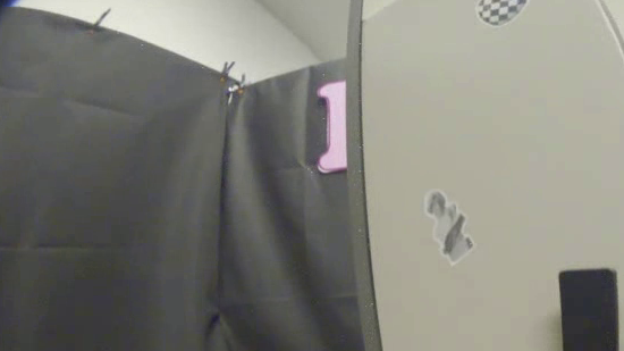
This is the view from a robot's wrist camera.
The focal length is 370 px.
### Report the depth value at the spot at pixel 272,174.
44.5 inches

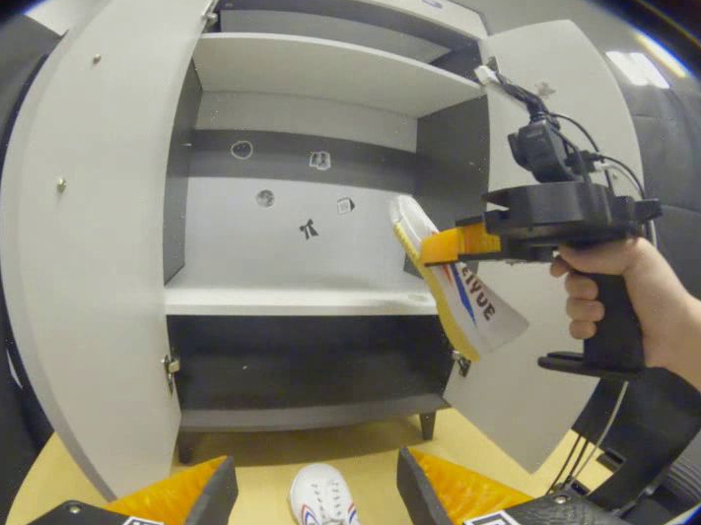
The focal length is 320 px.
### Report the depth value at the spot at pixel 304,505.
12.3 inches

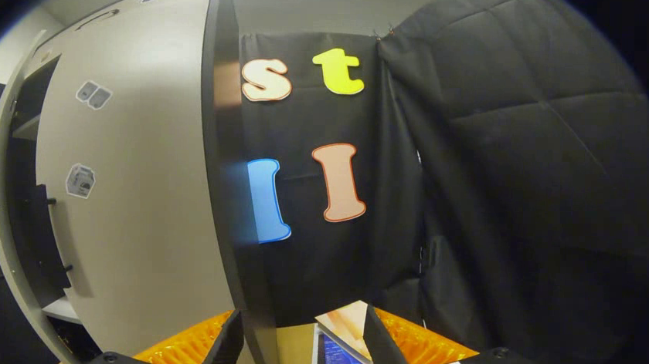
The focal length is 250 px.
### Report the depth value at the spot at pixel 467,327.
25.8 inches

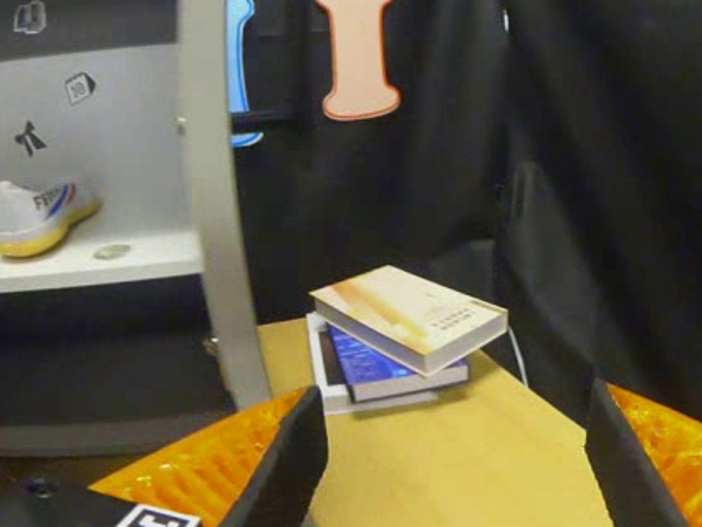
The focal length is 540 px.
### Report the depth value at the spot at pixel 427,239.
46.3 inches

